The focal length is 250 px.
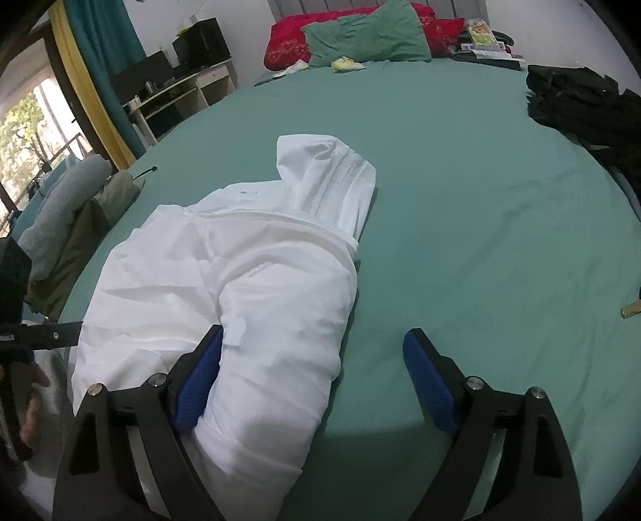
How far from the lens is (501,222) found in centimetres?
14.4

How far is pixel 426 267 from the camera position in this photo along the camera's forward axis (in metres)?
0.140

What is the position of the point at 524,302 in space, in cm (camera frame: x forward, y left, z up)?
(10.6, -12.1, -2.2)

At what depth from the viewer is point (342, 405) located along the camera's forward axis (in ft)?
0.348

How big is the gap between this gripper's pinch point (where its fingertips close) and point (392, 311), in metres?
0.041

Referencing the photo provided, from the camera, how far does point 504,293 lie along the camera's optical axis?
114mm

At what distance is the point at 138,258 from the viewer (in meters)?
0.142

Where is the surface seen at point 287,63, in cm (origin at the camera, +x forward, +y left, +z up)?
(102.7, 17.7, 113.0)

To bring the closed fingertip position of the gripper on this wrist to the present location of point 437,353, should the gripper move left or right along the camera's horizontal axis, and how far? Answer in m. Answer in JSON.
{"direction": "right", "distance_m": 0.048}

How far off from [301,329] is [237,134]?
17.44 inches

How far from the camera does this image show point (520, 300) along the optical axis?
108 millimetres

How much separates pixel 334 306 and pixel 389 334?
3.6 centimetres

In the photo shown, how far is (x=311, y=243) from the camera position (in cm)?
12.7

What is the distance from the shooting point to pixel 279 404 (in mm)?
82

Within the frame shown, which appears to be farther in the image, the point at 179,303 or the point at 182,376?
the point at 179,303

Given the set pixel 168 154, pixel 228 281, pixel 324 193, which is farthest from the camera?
pixel 168 154

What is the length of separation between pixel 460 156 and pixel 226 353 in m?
0.257

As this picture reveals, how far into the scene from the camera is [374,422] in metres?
0.097

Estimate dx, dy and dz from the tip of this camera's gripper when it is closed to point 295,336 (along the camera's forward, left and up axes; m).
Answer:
(-0.032, 0.011, 0.008)

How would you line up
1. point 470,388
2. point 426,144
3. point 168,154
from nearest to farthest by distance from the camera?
point 470,388 < point 426,144 < point 168,154

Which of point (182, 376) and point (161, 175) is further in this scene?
point (161, 175)

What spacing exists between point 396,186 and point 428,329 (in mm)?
126

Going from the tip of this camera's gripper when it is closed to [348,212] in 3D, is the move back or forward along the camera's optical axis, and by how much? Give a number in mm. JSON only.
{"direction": "forward", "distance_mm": 34}

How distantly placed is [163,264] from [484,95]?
1.906 feet

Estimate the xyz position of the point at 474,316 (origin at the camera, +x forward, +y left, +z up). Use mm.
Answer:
(113, -85, -28)

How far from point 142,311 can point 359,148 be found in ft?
0.838

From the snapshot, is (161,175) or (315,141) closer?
(315,141)
